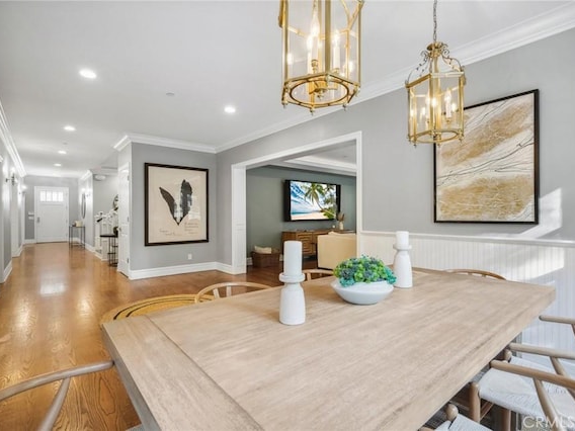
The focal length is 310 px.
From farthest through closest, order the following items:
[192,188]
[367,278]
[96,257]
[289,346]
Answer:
[96,257], [192,188], [367,278], [289,346]

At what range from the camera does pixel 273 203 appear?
314 inches

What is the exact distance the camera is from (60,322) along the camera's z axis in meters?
3.36

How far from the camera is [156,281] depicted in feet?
17.4

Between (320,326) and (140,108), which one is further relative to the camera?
(140,108)

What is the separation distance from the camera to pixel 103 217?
330 inches

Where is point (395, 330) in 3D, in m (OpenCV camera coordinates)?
(0.38, 0.41, 1.07)

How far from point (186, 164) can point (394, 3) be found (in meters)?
4.91

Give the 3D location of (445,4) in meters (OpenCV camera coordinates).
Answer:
(1.13, -1.50, 2.14)

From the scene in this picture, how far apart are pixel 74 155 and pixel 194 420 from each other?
338 inches

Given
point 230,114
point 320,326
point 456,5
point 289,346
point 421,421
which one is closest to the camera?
point 421,421

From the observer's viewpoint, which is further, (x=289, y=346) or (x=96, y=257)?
(x=96, y=257)

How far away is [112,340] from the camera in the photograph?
103 centimetres

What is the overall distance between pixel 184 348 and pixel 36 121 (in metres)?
5.57

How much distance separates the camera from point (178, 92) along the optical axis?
3.67m

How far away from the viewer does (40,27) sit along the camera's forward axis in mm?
2456

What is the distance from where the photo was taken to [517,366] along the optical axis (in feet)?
3.01

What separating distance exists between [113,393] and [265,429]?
78.6 inches

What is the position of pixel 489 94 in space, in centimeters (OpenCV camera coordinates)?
(175, -105, 260)

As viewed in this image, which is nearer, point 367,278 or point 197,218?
point 367,278

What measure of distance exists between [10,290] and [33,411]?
3826 mm

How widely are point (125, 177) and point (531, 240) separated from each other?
6.27 meters

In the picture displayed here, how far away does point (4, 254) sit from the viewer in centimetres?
567
